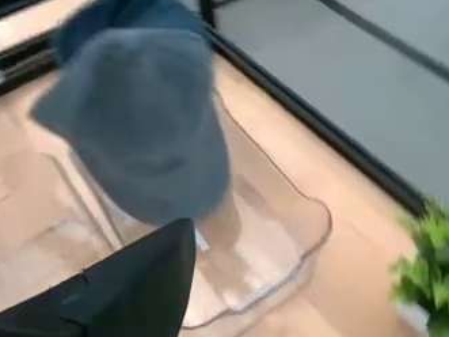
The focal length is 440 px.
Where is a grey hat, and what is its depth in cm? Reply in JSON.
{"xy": [128, 103], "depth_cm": 37.4}
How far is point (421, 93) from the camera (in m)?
1.794
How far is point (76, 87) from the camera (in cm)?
37.4
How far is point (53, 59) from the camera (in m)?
0.673
